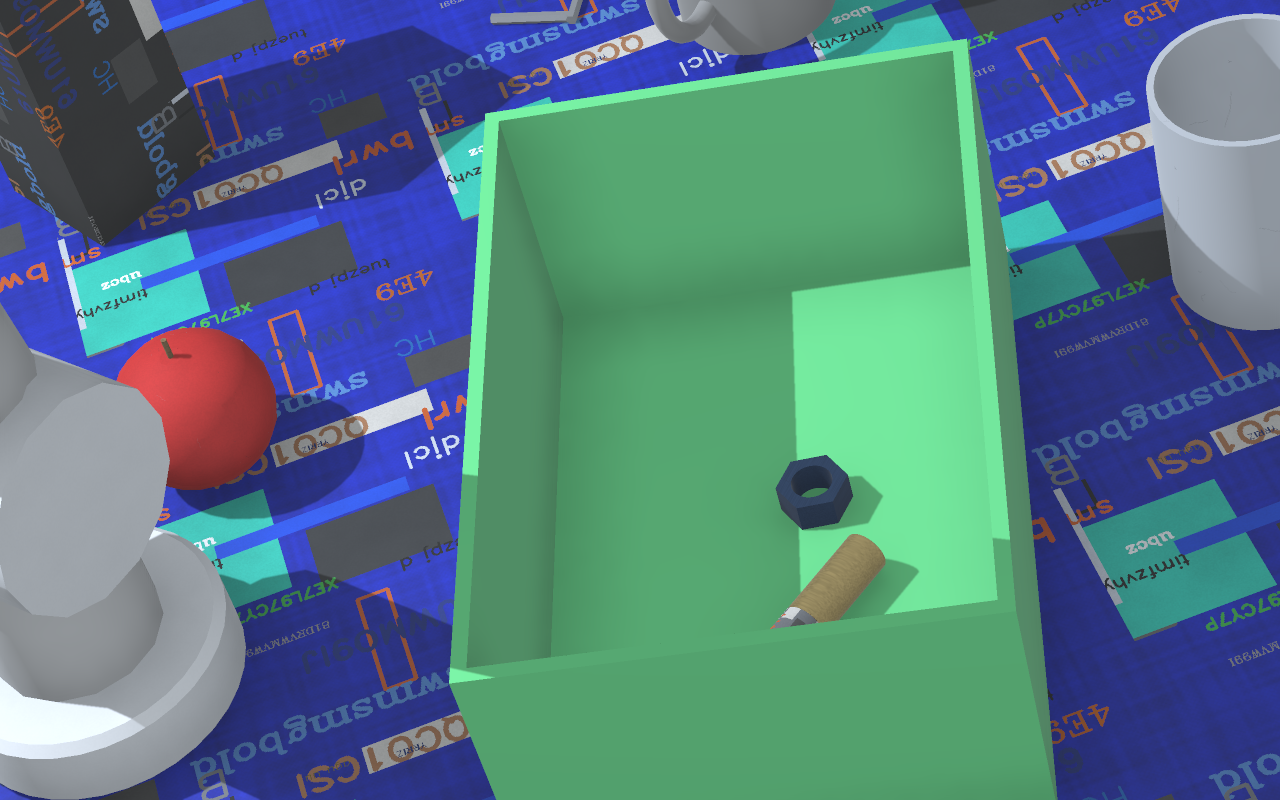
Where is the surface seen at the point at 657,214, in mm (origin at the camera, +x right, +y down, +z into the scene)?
(7, -78, 1420)

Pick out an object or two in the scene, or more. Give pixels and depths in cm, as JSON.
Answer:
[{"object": "nut", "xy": [810, 479], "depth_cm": 136.3}]

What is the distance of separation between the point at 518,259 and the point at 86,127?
0.845ft

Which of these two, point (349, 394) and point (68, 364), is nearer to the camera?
point (68, 364)

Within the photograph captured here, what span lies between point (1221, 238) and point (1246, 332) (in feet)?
0.171

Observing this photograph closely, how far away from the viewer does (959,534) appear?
4.375 feet

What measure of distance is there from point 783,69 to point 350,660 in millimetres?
297

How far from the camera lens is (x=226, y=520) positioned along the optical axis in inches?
56.28

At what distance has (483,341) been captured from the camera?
1296mm

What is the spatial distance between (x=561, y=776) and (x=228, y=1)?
0.593m

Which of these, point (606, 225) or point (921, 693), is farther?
point (606, 225)

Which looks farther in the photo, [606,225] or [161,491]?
[606,225]

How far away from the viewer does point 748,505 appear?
1.368 metres

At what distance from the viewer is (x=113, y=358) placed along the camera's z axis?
151.4 centimetres

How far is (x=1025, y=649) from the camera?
1172 mm

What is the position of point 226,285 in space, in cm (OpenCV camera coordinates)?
(-18.8, -5.2, 153.2)

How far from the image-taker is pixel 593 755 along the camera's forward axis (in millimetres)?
1211

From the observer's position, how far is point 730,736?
1202 millimetres
